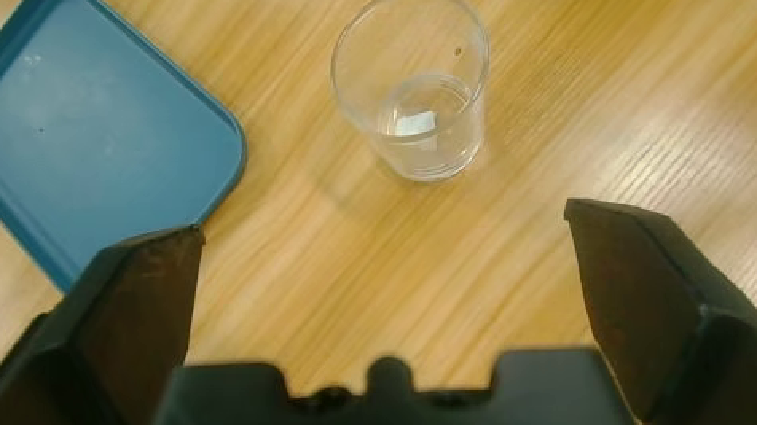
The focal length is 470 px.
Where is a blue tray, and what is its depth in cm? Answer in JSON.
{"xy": [91, 144], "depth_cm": 34.7}
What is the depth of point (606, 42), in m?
0.275
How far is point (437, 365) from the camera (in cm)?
28.1
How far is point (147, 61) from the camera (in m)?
0.342
